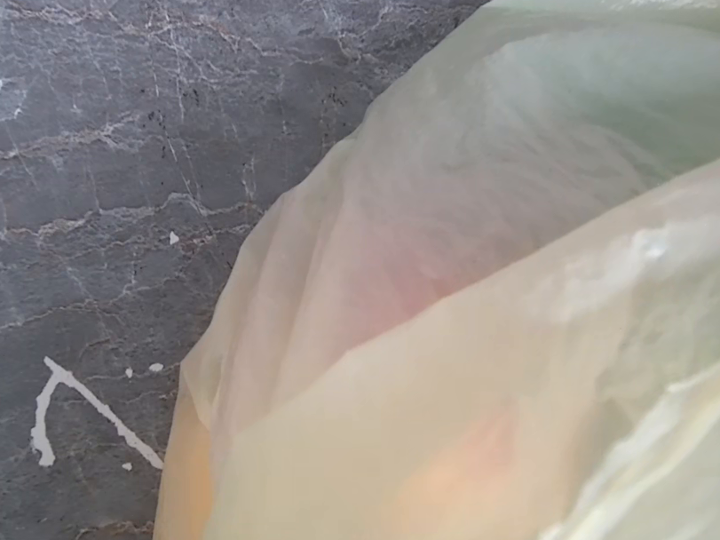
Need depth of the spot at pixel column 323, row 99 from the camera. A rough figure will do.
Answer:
~199 mm
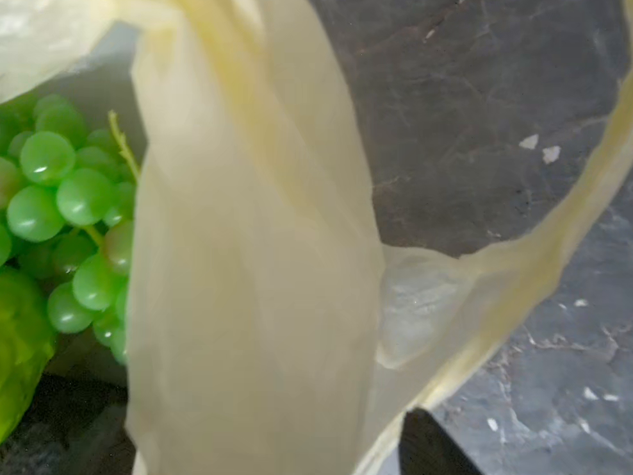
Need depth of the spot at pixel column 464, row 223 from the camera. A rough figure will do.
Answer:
~161 mm
